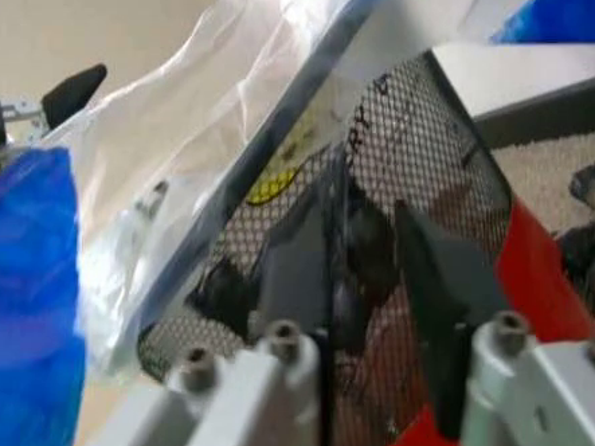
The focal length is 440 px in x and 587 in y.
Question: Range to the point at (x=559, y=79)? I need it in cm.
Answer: 45.8 centimetres

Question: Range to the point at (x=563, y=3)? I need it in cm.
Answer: 16.0 centimetres

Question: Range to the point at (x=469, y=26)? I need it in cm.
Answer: 16.7 centimetres

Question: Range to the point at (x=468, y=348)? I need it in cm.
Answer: 9.2 centimetres

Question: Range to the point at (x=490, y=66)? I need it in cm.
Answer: 53.0 centimetres

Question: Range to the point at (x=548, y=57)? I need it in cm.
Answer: 45.0 centimetres

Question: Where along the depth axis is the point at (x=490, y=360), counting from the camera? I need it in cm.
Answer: 8.4 centimetres

